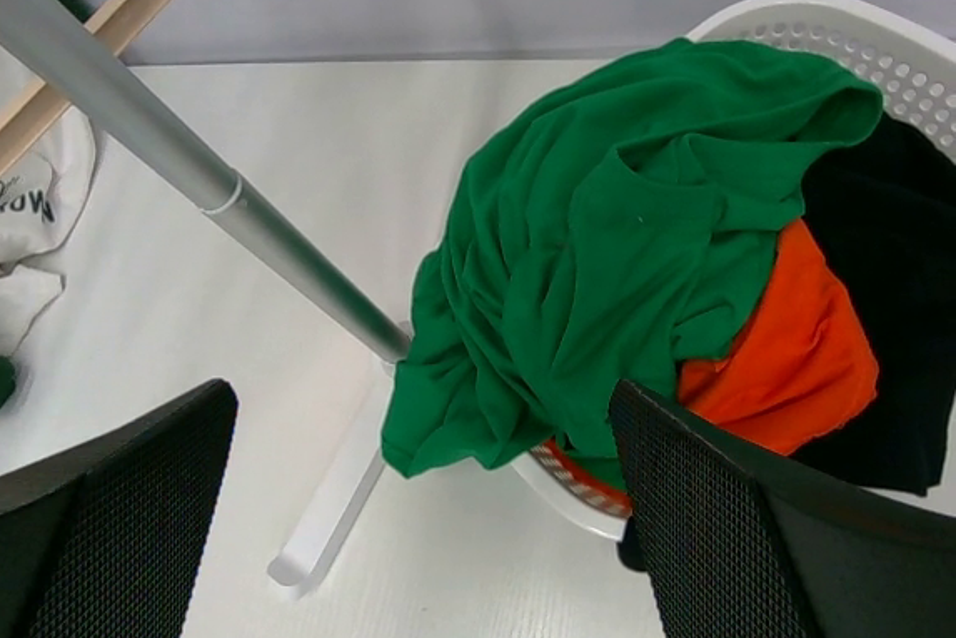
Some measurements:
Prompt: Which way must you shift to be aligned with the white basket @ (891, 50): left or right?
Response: Horizontally, the white basket @ (891, 50) is offset from the gripper to the right.

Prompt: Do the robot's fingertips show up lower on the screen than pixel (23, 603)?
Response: No.

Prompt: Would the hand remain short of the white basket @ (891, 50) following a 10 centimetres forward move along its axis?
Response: Yes

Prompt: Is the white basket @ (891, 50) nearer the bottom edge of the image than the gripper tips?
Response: No.

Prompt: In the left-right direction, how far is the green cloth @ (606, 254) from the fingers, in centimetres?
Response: Seen from the wrist camera, the green cloth @ (606, 254) is offset from the fingertips by 8.7 centimetres to the right.

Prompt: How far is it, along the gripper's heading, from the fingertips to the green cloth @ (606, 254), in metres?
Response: Measured along the approach axis, the fingertips are short of the green cloth @ (606, 254) by 0.141 metres.

